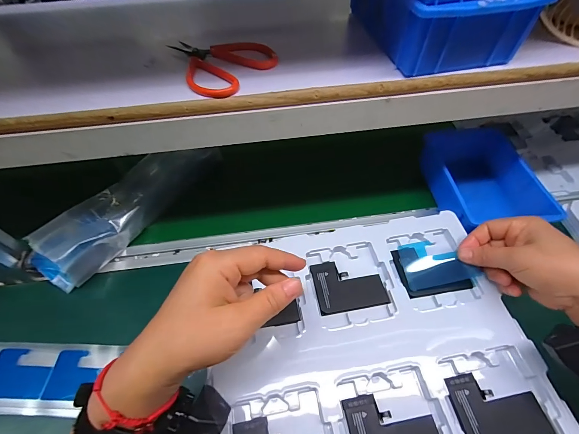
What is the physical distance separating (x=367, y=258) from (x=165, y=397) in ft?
0.81

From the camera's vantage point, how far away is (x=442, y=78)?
0.30 metres

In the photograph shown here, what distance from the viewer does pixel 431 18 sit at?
25.7 centimetres

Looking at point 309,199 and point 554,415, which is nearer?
point 554,415

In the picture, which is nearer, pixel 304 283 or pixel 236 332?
pixel 236 332

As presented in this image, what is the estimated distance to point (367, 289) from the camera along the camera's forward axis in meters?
0.33

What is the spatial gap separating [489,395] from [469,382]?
0.02 m

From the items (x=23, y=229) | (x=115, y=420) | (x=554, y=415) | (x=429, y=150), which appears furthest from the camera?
(x=429, y=150)

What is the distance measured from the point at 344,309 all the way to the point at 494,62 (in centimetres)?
30.2

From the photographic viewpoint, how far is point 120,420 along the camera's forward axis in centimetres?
18.6

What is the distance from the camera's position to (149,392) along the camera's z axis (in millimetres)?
189

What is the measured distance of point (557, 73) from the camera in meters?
0.32

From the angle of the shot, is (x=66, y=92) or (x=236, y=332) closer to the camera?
(x=236, y=332)

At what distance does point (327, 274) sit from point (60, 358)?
340 mm

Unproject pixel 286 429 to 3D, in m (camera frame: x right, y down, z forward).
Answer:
(-0.003, 0.190, 0.259)

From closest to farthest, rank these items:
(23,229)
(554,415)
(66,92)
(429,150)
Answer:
1. (554,415)
2. (23,229)
3. (429,150)
4. (66,92)

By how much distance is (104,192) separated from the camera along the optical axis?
1.573 ft

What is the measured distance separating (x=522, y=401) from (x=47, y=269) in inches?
22.22

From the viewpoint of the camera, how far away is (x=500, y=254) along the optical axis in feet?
0.95

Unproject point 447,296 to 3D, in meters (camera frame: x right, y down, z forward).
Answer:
(0.172, 0.087, 0.321)

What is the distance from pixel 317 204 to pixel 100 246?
449 millimetres

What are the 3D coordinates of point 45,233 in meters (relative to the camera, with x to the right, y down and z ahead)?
(-0.336, 0.023, 0.411)

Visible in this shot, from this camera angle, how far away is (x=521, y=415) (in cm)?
25.9
